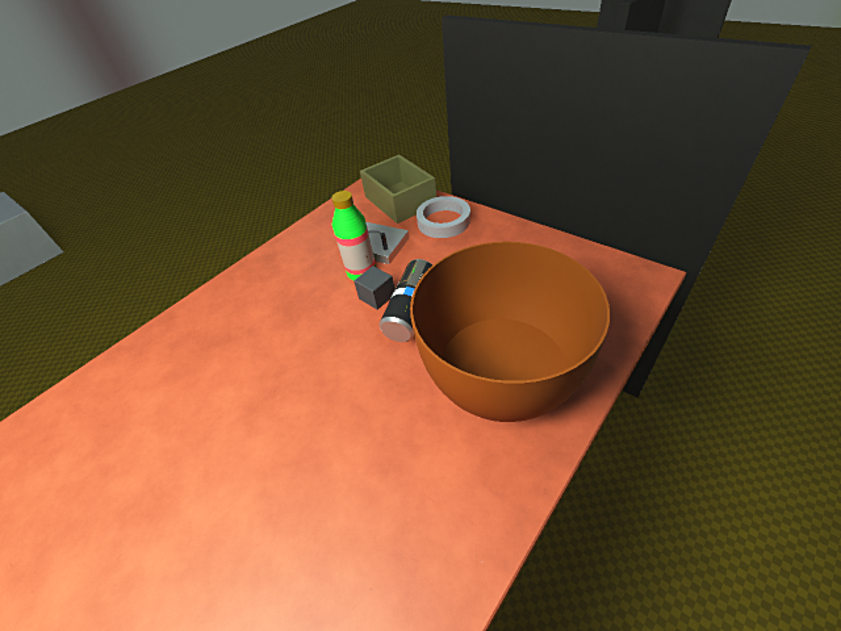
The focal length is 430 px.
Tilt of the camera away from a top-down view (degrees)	43 deg
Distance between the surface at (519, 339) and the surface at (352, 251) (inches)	12 in
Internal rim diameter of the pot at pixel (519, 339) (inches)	9 in
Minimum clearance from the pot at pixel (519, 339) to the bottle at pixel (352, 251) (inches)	7 in
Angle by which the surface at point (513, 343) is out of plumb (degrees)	90 deg
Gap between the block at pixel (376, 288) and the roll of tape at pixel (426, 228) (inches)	6 in
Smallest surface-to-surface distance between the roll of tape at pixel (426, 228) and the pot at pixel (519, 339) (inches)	8 in
